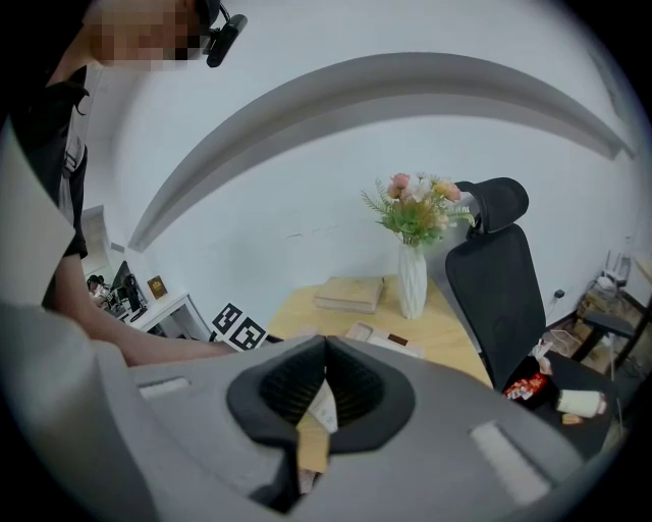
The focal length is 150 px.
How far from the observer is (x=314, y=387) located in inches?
3.59

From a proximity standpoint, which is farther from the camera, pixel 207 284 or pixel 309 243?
pixel 207 284

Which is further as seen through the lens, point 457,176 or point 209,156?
point 209,156

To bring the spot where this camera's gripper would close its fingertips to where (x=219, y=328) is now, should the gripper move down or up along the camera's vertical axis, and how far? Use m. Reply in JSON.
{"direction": "down", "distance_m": 0.066}

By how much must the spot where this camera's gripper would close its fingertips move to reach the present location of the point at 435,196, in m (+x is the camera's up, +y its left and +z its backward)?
(0.172, -0.211, -0.135)

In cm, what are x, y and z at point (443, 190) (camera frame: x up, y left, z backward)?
(13.3, -22.2, -23.7)

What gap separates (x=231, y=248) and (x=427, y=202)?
0.894 m

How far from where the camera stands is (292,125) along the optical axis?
1.602 feet

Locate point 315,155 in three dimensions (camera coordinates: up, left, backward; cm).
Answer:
(39.7, 4.4, -52.0)

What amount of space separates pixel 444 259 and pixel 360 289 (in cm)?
38.3

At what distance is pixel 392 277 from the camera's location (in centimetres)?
60.2

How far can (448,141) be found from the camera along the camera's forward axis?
38.5cm

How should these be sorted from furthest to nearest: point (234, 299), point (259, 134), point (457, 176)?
point (234, 299) → point (259, 134) → point (457, 176)

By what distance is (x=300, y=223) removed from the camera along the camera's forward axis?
0.635 metres

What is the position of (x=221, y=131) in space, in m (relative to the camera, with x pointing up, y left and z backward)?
(0.511, 0.417, -0.430)

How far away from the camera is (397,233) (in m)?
0.320

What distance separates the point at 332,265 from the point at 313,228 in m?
0.179

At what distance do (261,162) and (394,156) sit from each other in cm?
53.9

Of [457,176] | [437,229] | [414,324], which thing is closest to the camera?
[437,229]

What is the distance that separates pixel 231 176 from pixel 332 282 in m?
0.693

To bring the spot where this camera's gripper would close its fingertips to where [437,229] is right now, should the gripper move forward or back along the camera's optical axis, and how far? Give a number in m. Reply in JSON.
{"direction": "forward", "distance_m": 0.144}

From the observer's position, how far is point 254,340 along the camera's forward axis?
9.57 inches

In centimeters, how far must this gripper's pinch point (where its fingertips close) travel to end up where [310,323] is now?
40.9

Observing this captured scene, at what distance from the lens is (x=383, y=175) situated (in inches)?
19.51

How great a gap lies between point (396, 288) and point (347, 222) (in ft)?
1.015

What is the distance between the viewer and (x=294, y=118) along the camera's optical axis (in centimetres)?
47.6

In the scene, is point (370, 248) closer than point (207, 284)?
Yes
